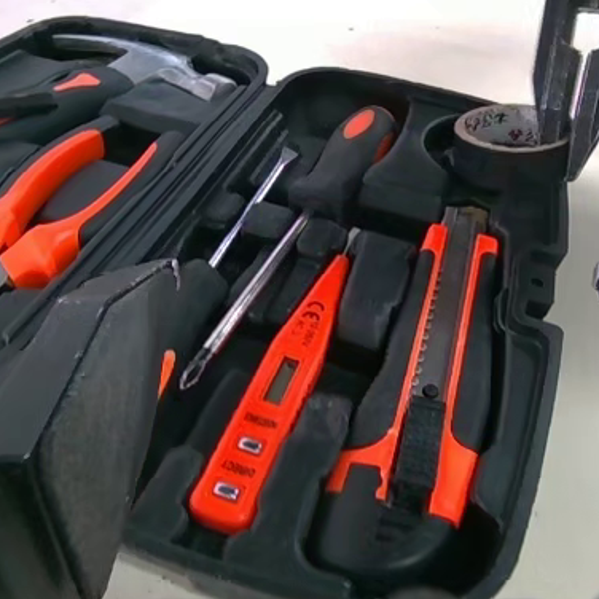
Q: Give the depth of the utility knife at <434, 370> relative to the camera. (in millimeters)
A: About 193 millimeters from the camera.
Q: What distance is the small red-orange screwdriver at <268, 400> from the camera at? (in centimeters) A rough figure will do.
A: Looks like 18 centimeters.
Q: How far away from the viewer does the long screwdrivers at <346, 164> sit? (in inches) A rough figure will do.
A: It's 10 inches away.
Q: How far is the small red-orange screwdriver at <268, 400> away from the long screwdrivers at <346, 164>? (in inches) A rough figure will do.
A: ~5 inches
